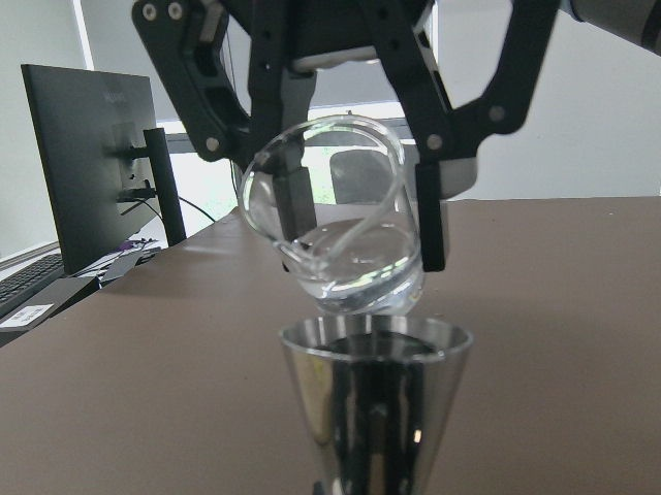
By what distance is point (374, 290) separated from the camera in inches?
7.16

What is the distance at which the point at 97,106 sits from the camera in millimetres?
849

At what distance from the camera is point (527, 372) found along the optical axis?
46.4 centimetres

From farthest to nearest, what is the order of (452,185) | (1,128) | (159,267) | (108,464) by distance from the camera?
1. (1,128)
2. (159,267)
3. (108,464)
4. (452,185)

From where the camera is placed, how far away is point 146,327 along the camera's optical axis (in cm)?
62.7

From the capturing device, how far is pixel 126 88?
991 millimetres

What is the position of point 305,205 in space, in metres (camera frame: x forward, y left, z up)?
(0.173, 0.009, 0.016)

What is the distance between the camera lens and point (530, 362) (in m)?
0.48

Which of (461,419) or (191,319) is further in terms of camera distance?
(191,319)

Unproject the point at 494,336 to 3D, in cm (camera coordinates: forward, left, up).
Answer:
(53.3, -18.1, -9.6)

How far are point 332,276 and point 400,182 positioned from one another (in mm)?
42

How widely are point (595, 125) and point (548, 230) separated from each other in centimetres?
143.6

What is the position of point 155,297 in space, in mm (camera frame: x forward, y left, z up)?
(727, 266, -72)

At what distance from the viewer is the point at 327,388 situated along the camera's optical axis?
0.424ft

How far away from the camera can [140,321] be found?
650mm

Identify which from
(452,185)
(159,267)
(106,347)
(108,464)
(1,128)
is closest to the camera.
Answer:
(452,185)

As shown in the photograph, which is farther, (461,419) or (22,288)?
(22,288)

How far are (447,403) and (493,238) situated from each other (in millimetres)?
770

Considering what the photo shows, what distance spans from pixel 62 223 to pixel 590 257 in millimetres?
809

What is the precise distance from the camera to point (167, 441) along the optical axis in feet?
1.34

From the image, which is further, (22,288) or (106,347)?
(22,288)

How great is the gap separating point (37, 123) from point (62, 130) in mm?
51
